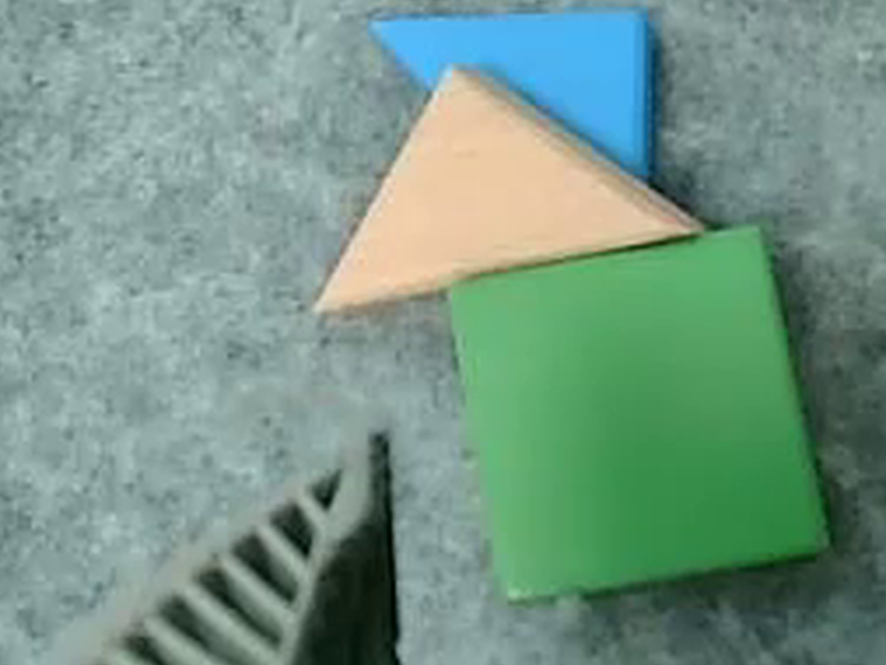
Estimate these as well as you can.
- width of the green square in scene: 3.2 centimeters
